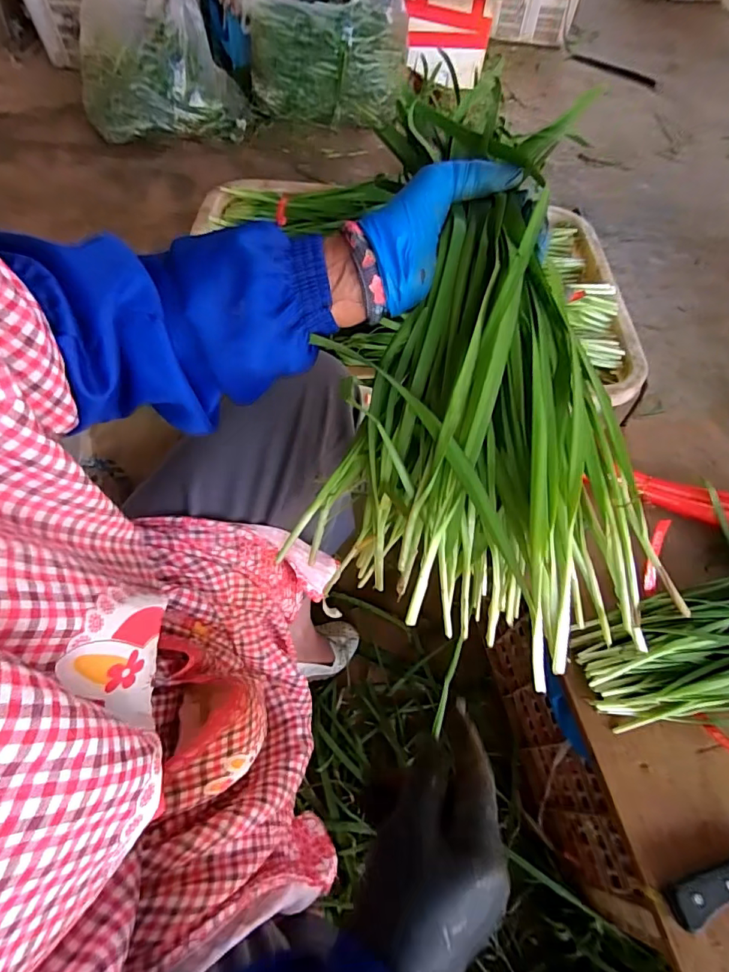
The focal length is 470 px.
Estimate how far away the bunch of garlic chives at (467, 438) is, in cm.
32.6
